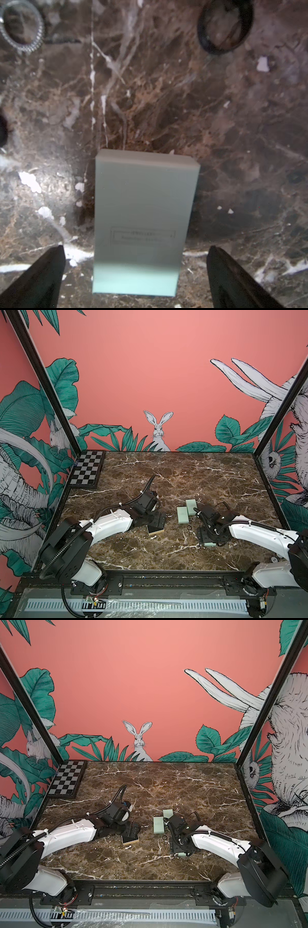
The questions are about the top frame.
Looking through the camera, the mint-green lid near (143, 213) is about 9.0cm away.
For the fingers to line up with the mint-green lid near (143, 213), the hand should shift 0.4cm right.
